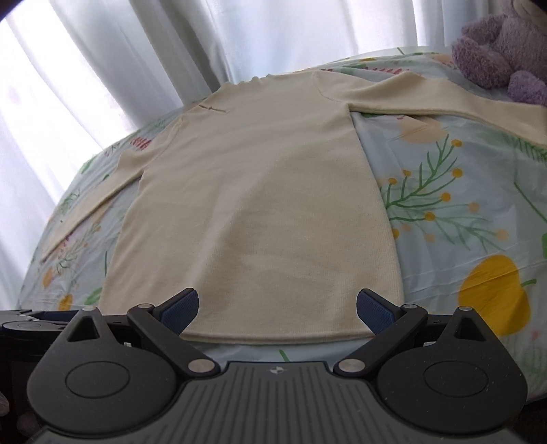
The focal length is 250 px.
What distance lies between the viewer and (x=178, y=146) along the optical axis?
460mm

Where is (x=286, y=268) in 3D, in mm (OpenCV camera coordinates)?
(9, 35, 239)

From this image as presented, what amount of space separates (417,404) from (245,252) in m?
0.232

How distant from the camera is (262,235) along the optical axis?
26.8 centimetres

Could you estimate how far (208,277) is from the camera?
0.251 meters

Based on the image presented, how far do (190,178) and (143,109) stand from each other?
442 mm

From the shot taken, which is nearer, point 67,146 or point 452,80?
point 452,80

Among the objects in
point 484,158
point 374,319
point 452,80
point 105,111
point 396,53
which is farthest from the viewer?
point 105,111

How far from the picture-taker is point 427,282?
186 mm

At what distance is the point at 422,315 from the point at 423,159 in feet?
0.790

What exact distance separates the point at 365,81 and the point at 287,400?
0.493 metres

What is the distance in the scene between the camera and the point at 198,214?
12.67 inches

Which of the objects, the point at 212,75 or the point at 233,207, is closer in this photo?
the point at 233,207

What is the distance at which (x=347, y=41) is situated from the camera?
49.4 cm

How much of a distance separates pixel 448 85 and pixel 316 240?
14.10 inches

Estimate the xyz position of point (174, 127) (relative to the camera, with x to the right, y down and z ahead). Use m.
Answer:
(-0.235, -0.238, 0.520)

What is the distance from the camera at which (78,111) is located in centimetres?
55.5

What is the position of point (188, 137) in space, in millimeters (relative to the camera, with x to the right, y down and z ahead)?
(-178, -190, 469)

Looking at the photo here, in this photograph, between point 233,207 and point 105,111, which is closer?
point 233,207

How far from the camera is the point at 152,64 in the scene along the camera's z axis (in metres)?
0.507

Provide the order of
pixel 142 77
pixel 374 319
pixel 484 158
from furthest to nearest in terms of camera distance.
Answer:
pixel 142 77
pixel 484 158
pixel 374 319

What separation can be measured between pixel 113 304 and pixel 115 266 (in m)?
0.064

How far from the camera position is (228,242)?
271mm
